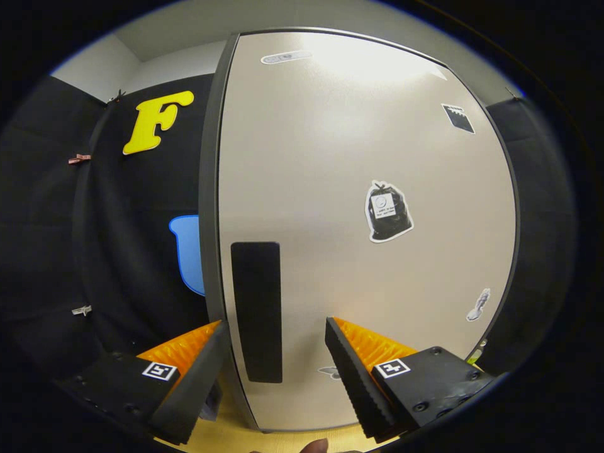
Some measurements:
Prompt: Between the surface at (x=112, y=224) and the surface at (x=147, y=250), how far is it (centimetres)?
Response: 19.0cm

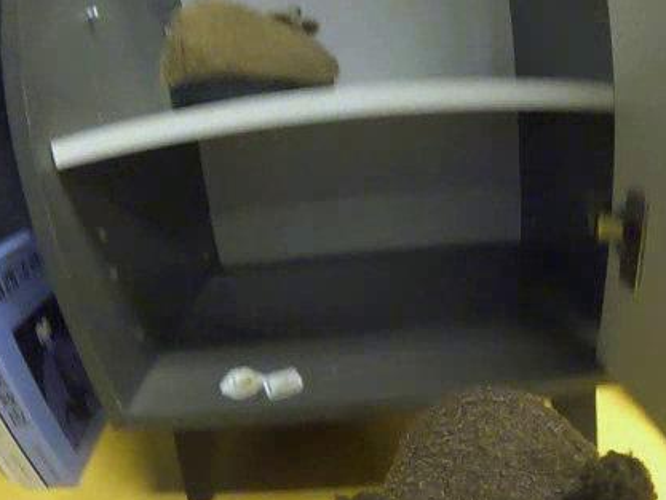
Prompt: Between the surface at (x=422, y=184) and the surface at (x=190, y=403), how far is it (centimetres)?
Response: 36.7cm

